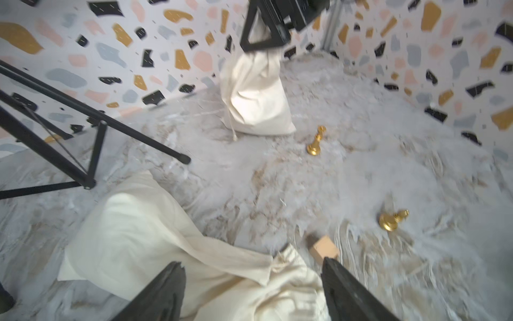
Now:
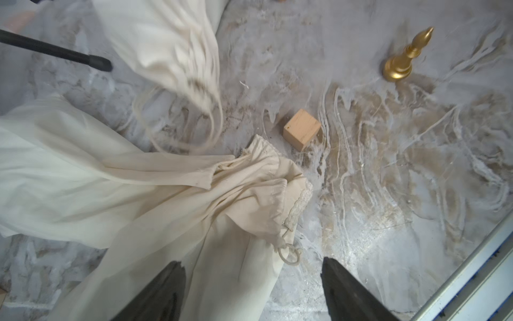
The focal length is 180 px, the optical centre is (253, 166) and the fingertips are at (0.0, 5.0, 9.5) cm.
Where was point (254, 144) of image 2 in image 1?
[288, 252]
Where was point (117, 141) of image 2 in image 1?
[189, 222]
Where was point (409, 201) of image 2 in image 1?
out of view
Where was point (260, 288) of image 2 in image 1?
out of view
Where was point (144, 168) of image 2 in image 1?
[216, 255]
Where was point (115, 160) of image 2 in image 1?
[195, 241]
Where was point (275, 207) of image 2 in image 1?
[311, 314]
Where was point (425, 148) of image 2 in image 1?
[412, 288]
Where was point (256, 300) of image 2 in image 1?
out of view
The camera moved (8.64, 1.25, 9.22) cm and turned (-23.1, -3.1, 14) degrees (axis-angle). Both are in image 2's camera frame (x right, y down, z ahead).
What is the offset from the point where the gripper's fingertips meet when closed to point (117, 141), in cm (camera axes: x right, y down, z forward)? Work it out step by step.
In image 1: (189, 222)
Lens distortion: small
Without the rotation = (189, 222) rotated by (23.1, 3.1, -14) degrees = (209, 160)
Shift in x = 209 - 117 = 92 px
Pixels from centre = 209 - 253 = -44 px
Depth = (focal length × move right - pixels from centre × move ahead) / shift = (180 × 8.64 - (-44) × 9.22) / 92 = (1555.2 - (-405.68)) / 92 = 1960.88 / 92 = 21.3 cm
Right of the camera = (x - centre x) × depth / focal length = (117 - 253) × 21.3 / 180 = -16.1 cm
Down from the camera = (y - centre y) × depth / focal length = (141 - 166) × 21.3 / 180 = -3.0 cm
From the fingertips = (right, down, depth) - fingertips = (-16.1, -3.0, 21.3) - (0.0, 5.0, 9.5) = (-16.1, -8.0, 11.8) cm
Between the fingers? no
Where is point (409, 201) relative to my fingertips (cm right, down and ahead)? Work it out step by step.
In image 1: out of view, so can't triangulate
Depth ≈ 20.0 cm
Right of the camera ≈ 17.4 cm
Down from the camera ≈ 3.6 cm
From the fingertips = (right, down, depth) - fingertips = (17.4, 3.6, 20.0) - (0.0, 5.0, 9.5) = (17.4, -1.4, 10.5) cm
Between the fingers? no
